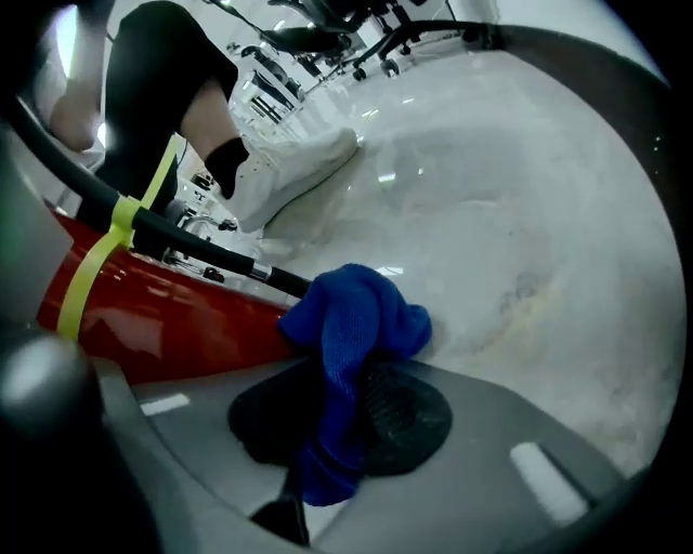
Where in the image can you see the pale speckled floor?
(520, 196)

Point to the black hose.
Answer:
(207, 254)

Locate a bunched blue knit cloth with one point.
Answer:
(352, 326)

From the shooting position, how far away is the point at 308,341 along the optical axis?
0.10 metres

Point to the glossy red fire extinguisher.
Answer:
(164, 319)

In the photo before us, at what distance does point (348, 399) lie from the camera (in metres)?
0.08
